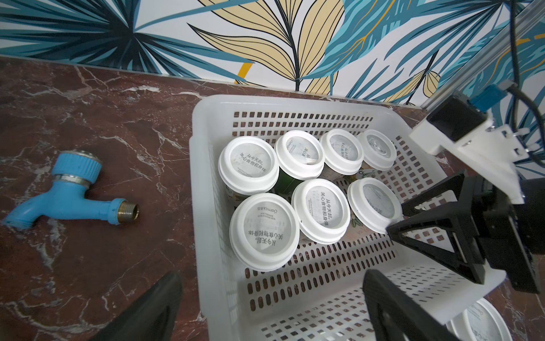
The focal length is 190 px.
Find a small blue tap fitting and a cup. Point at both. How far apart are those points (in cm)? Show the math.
Small blue tap fitting: pixel (76, 169), depth ≈ 21.1 cm
Cup: pixel (264, 228), depth ≈ 19.5 cm
Difference across the image ≈ 21.6 cm
Depth difference = 21.1 − 19.5 = 1.6 cm
Distance = √(difference across the image² + depth difference²) = √(21.6² + 1.6²) = 21.7 cm
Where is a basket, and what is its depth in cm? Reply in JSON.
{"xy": [303, 301], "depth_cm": 23.6}
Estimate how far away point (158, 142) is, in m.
0.29
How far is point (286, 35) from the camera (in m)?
0.40
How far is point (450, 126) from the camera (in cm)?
16.0
